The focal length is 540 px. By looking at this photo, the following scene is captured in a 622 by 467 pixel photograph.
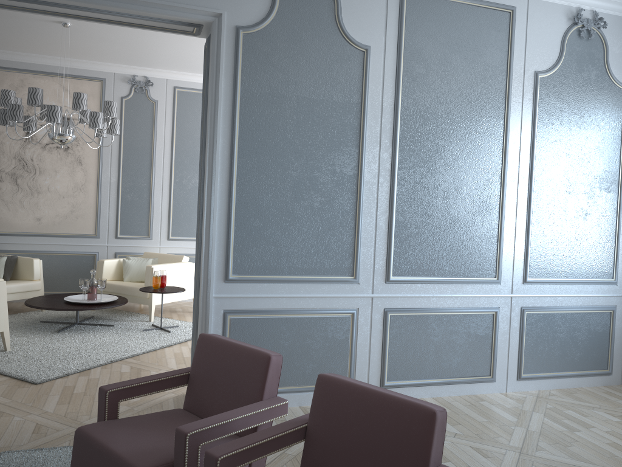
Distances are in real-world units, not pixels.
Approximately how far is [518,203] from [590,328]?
109cm

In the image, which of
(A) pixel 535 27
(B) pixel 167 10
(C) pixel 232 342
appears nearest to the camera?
(C) pixel 232 342

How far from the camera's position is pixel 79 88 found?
6.13 meters

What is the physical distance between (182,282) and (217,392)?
3713 mm

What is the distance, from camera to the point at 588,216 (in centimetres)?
382

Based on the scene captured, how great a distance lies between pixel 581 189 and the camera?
3.79 m

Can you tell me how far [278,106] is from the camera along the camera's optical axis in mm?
3111

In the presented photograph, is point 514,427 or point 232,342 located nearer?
point 232,342

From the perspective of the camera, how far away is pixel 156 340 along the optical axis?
4555 millimetres

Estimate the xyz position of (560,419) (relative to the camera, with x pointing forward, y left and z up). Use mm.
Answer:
(3198, -1481, -1161)

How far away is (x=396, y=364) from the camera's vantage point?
3400 millimetres

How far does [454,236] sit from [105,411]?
234cm

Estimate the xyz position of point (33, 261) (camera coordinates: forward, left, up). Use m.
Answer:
(5.44, 2.81, -0.37)

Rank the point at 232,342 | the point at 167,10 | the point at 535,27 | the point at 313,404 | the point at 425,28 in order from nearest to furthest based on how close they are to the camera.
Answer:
the point at 313,404, the point at 232,342, the point at 167,10, the point at 425,28, the point at 535,27

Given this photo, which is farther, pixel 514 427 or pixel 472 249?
pixel 472 249

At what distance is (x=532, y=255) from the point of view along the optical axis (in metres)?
3.69

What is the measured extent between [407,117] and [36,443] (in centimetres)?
268

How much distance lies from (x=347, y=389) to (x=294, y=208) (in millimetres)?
1602

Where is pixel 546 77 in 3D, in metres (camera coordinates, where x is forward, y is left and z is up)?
(3.67, -1.60, 1.00)

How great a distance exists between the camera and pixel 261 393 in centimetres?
197

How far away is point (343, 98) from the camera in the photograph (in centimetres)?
323

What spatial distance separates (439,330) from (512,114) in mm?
1512

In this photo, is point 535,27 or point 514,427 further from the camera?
point 535,27
